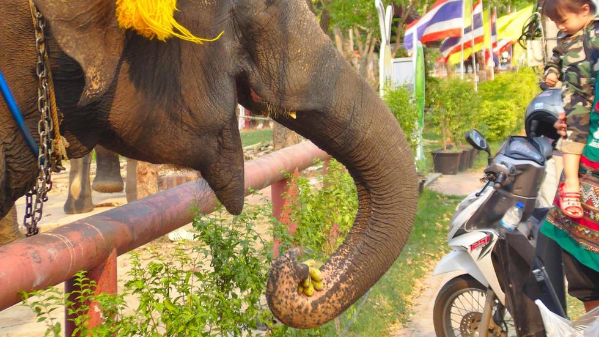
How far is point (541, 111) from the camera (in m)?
4.082
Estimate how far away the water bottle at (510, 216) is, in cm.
402.0
